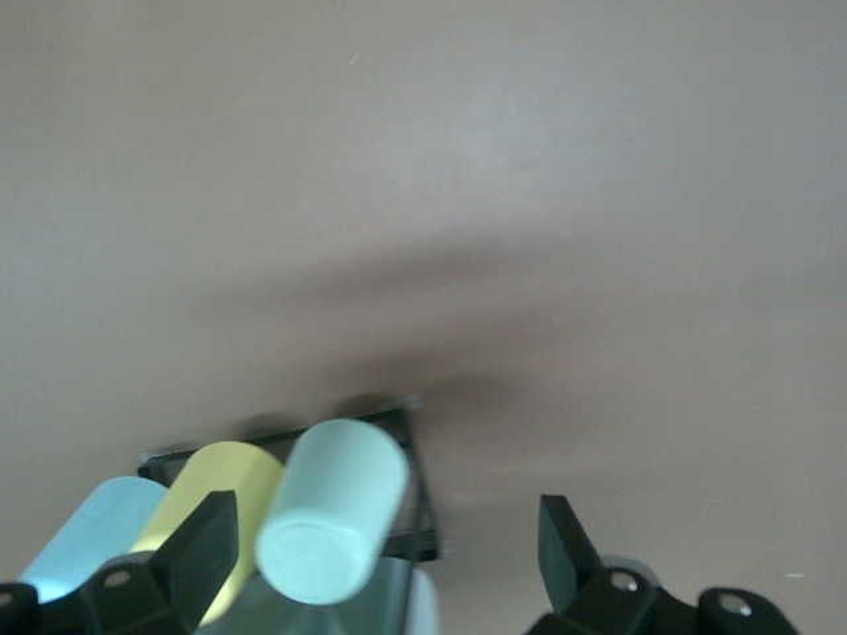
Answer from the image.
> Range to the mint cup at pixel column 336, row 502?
Roughly 0.260 metres.
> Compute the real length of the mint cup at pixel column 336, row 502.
Roughly 0.102 metres.
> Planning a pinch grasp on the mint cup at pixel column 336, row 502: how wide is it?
Roughly 0.063 metres.
